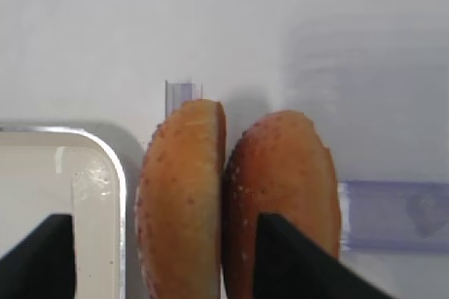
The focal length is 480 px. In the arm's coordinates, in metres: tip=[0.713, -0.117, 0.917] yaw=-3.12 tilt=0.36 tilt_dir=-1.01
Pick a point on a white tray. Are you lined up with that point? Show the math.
White tray: at (99, 192)
Where the gripper would land: (175, 228)
Offset right in the picture ≈ -0.058 m
Offset up in the picture ≈ -0.008 m, after correcting for the viewing angle (in raw pixels, the point is above the landing spot)
Picture right, in the arm's axes = (cos(yaw), sin(yaw)) = (cos(-3.12), sin(-3.12)) = (-1.000, -0.022)
Picture up, in the arm's axes = (-sin(yaw), cos(yaw)) = (0.022, -1.000)
Move = offset right * picture right + offset up * picture up = -0.058 * (-1.000, -0.022) + (-0.008) * (0.022, -1.000) = (0.058, 0.009) m
Goal = tip + move = (0.713, -0.117) + (0.058, 0.009) = (0.771, -0.108) m
Length of the move = sqrt(0.058^2 + 0.009^2) = 0.059 m
Lined up (within 0.02 m)? 0.059 >= 0.02, so no
